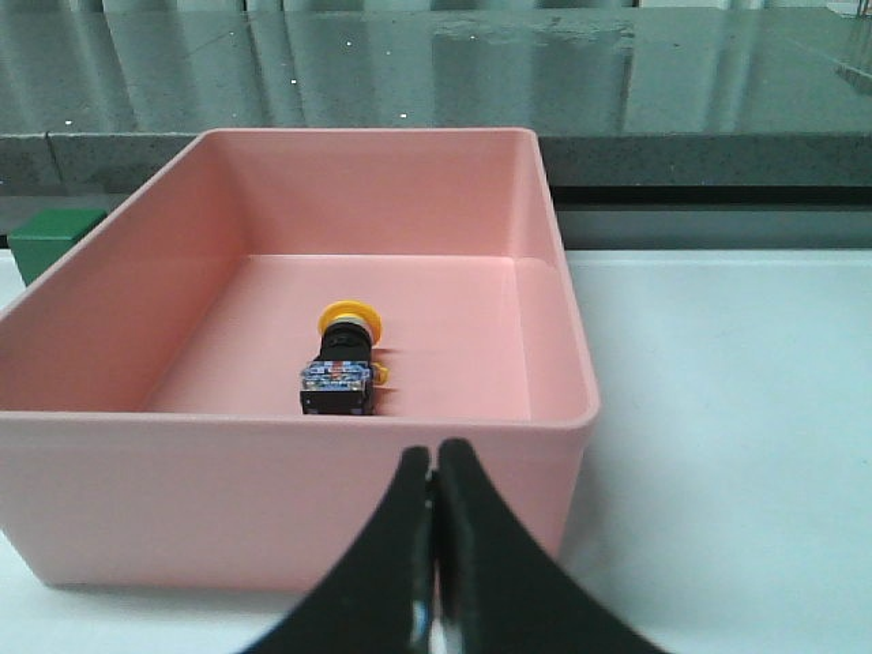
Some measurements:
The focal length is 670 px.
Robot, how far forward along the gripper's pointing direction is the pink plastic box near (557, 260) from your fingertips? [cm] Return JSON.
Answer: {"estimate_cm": 20.6}
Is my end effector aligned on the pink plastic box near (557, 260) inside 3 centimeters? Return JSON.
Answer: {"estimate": false}
